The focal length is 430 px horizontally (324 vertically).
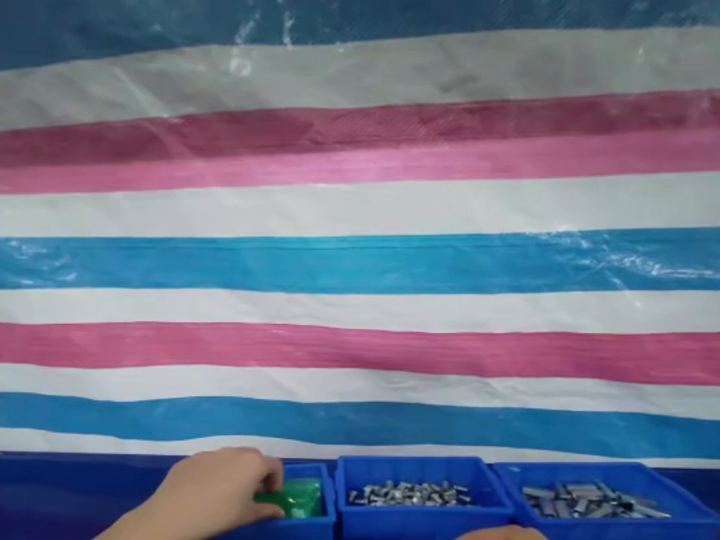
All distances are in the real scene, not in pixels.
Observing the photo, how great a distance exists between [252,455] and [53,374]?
0.364 meters

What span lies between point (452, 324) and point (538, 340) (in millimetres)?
91

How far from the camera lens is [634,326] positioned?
45.4 centimetres

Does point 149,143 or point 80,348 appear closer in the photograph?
point 149,143

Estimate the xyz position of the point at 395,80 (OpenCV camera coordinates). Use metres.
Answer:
(0.024, -0.190, 0.402)

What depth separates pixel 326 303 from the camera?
45.8cm

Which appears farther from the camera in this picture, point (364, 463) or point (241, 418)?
point (241, 418)

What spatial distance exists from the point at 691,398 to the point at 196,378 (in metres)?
0.558

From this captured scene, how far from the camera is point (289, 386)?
0.487 m

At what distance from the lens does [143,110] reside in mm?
409

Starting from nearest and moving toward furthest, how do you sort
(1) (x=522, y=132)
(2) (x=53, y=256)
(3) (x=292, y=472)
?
(3) (x=292, y=472), (1) (x=522, y=132), (2) (x=53, y=256)

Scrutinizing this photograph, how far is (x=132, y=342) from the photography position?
48.3 centimetres

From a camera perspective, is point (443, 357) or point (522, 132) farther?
point (443, 357)

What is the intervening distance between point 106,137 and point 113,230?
10.9 centimetres

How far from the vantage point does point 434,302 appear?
454mm

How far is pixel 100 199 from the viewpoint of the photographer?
1.449 ft

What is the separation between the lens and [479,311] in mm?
453

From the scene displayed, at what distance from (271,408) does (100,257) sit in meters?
0.305

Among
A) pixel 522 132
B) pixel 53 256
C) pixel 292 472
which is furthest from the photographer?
pixel 53 256

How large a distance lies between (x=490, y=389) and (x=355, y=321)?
0.189 m

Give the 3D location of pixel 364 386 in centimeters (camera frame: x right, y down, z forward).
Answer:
(0.7, 18.1, 48.7)

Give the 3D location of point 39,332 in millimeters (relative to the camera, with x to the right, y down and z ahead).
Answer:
(-389, 95, 476)

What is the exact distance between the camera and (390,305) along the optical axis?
0.455 meters
